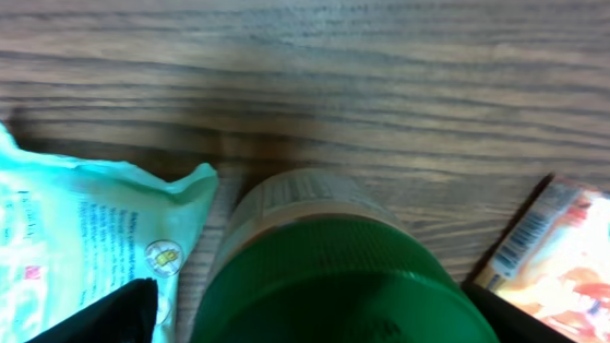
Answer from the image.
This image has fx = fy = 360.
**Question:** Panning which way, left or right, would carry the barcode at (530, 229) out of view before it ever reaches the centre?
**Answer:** left

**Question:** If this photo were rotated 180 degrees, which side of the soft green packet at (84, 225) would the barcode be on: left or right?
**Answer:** left

